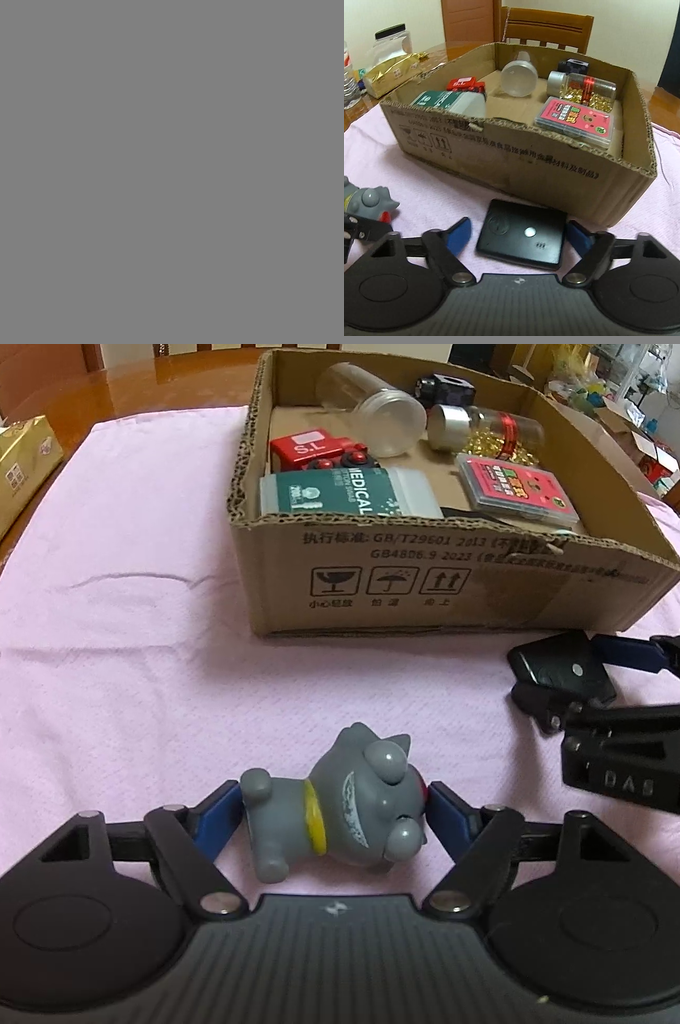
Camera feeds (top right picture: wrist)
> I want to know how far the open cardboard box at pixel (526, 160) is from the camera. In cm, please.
12.9 cm or so.
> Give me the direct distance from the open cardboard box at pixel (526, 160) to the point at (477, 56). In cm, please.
Somewhere around 24.5 cm.
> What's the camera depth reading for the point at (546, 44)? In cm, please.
Approximately 69.4 cm.
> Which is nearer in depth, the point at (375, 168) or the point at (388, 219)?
The point at (388, 219), it seems.
